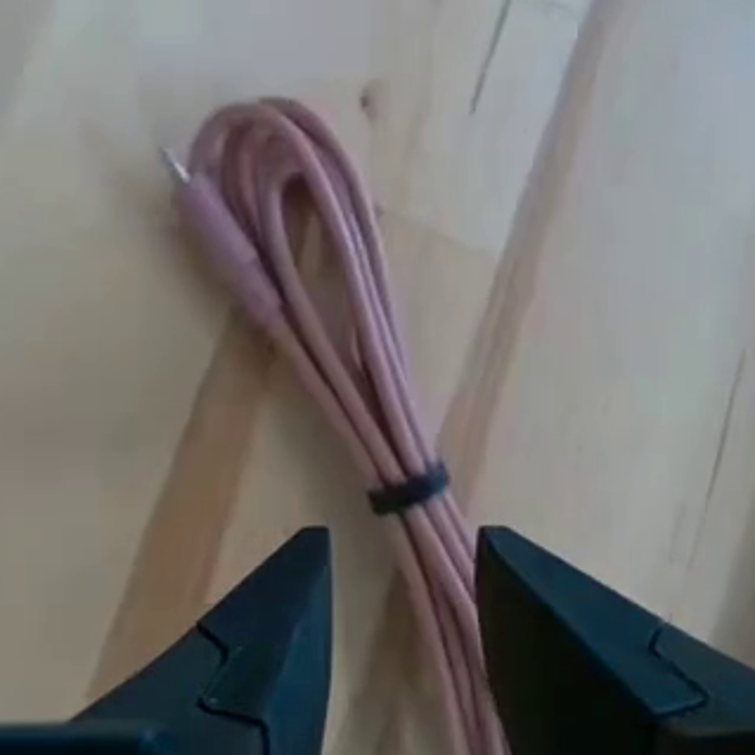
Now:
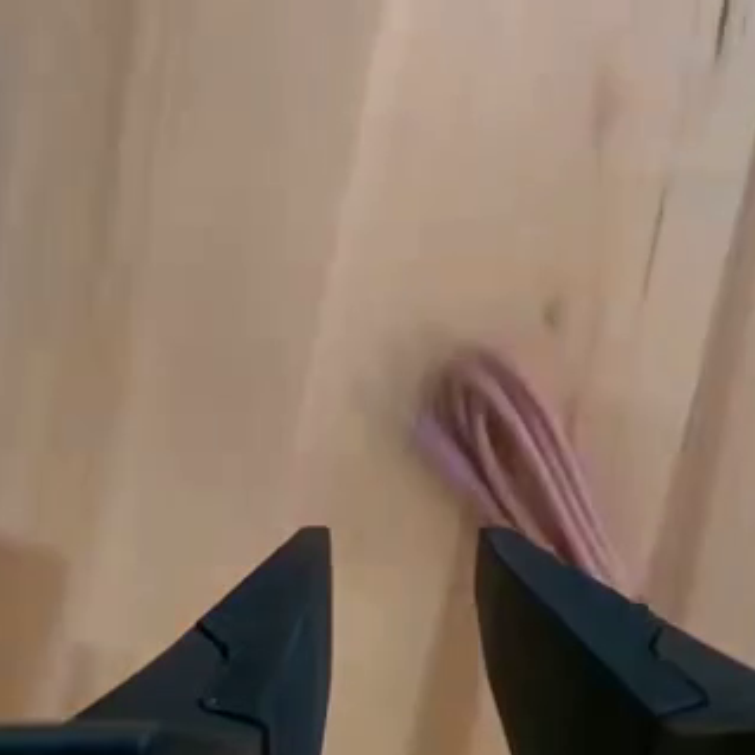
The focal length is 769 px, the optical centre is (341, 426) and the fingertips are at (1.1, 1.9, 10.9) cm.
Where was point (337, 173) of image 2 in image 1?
out of view
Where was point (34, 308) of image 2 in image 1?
out of view
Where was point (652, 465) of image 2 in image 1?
[458, 306]
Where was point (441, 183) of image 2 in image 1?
out of view
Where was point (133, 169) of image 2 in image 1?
out of view
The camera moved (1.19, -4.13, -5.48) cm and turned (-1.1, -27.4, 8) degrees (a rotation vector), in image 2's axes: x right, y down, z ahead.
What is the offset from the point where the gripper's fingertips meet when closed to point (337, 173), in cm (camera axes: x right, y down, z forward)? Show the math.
Same point in image 1: out of view, so can't triangulate
Estimated depth ≈ 18.7 cm
Right of the camera = (x − centre x) × depth ÷ focal length = (337 − 341) × 18.7 ÷ 769 = -0.1 cm
Down from the camera = (y − centre y) × depth ÷ focal length = (173 − 426) × 18.7 ÷ 769 = -6.2 cm
From the fingertips = (right, down, depth) − fingertips = (-0.1, -6.2, 18.7) − (1.1, 1.9, 10.9) = (-1.2, -8.1, 7.8) cm
If I closed now, would that point be between the fingertips? no
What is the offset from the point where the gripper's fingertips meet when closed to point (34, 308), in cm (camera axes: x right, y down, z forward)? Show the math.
Same point in image 1: out of view, so can't triangulate
Estimated depth ≈ 20.2 cm
Right of the camera = (x − centre x) × depth ÷ focal length = (34 − 341) × 20.2 ÷ 769 = -8.1 cm
Down from the camera = (y − centre y) × depth ÷ focal length = (308 − 426) × 20.2 ÷ 769 = -3.1 cm
From the fingertips = (right, down, depth) − fingertips = (-8.1, -3.1, 20.2) − (1.1, 1.9, 10.9) = (-9.2, -5.0, 9.3) cm
If I closed now, would that point be between the fingertips? no
